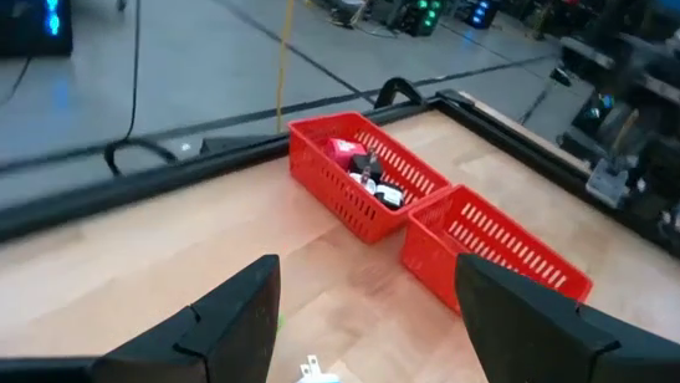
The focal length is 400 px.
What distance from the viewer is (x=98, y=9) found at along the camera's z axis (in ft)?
8.643

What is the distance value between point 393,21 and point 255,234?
4.687 m

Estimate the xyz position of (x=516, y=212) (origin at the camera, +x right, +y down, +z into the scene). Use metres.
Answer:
(0.238, 0.028, 0.548)

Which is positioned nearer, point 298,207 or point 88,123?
point 298,207

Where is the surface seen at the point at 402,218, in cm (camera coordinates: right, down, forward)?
(5.8, 2.5, 38.4)

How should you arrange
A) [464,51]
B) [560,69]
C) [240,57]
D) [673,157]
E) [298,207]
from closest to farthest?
1. [298,207]
2. [673,157]
3. [560,69]
4. [240,57]
5. [464,51]

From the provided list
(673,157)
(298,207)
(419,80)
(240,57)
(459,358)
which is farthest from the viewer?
(419,80)

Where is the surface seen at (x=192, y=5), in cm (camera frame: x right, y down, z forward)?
(-119.2, -149.4, 320.6)

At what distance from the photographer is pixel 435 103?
2.415 ft

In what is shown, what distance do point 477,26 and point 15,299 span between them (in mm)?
6369

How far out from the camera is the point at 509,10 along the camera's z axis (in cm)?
566.6

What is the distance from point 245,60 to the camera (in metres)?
2.722

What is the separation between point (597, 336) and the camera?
0.063 m

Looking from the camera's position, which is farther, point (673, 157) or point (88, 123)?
point (88, 123)

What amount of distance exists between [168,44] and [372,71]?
5.166 ft

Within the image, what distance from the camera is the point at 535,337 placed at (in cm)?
7.2

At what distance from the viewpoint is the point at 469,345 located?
0.338 metres

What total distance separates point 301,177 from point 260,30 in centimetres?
317.4

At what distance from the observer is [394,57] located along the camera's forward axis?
151.27 inches

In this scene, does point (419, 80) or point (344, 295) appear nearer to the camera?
point (344, 295)

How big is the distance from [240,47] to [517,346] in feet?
10.059

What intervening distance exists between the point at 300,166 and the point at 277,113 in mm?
1967

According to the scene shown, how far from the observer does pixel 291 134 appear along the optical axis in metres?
0.422
